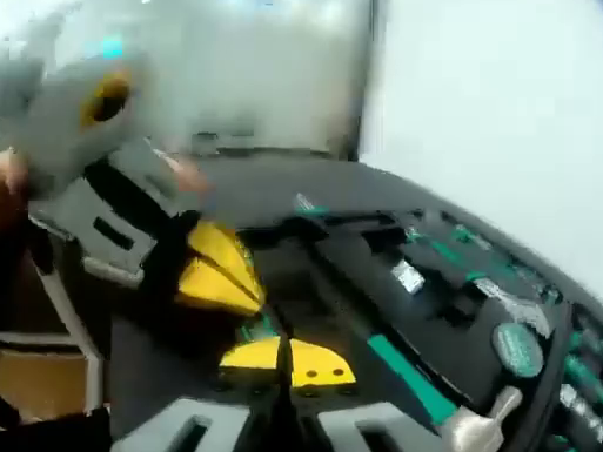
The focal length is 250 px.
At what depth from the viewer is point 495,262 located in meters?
0.22

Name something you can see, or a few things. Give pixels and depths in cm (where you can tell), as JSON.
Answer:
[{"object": "toolbox", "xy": [386, 288], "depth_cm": 17.0}, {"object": "cardboard box", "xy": [27, 382]}, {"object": "hammer", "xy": [477, 423]}]

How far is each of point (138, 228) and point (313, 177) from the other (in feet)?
1.59

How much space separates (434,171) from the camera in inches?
24.15

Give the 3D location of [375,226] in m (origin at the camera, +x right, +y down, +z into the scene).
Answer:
(0.082, 0.000, 0.268)

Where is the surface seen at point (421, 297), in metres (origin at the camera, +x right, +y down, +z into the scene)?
(0.091, 0.053, 0.166)

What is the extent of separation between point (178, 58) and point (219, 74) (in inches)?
5.29

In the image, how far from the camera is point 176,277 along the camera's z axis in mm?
106

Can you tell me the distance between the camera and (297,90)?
708mm

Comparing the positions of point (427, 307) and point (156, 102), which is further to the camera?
point (156, 102)

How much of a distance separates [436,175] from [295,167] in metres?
0.39

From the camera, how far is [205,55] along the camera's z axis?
0.54 m

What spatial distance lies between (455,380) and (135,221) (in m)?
0.19

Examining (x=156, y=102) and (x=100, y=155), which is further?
(x=156, y=102)

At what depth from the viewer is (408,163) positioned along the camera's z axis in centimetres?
69.0

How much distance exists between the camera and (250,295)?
13.5 centimetres

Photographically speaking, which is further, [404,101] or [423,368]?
[404,101]

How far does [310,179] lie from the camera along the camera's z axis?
541 millimetres
